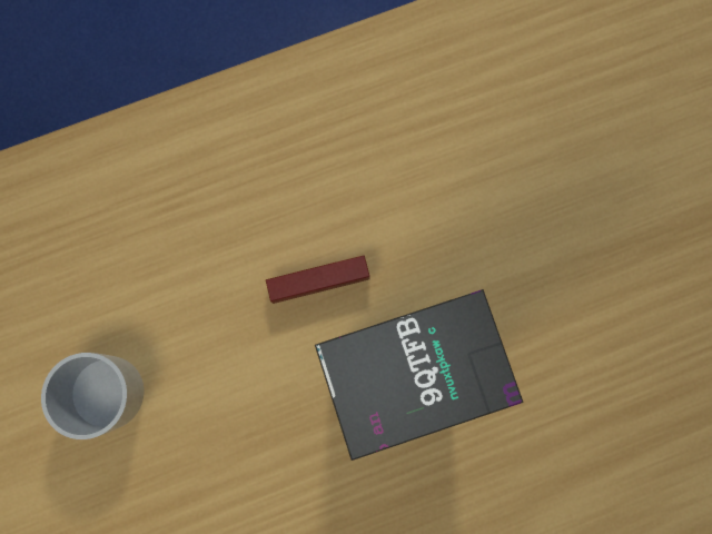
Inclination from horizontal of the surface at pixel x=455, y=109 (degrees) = 0
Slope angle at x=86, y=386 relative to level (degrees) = 0
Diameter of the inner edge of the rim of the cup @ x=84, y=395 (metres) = 0.056
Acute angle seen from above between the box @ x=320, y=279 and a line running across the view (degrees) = 14
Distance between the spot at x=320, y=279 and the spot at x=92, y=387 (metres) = 0.200
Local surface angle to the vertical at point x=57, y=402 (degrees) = 2
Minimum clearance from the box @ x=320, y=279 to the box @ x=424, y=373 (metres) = 0.046
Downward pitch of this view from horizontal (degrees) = 82
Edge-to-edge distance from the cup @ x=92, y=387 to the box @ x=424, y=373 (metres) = 0.149
